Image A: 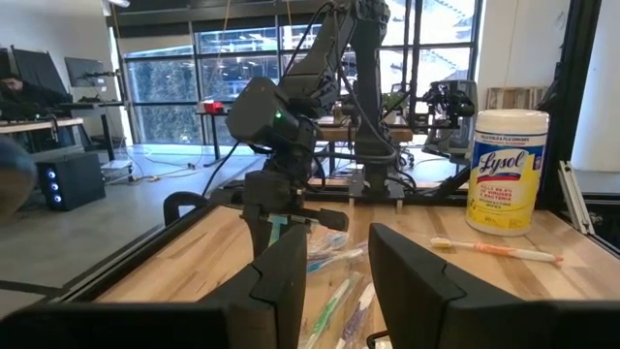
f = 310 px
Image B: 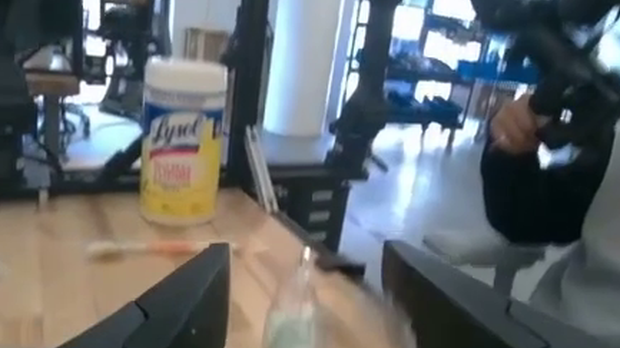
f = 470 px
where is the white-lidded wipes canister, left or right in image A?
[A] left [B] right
B

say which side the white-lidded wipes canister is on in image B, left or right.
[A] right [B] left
B

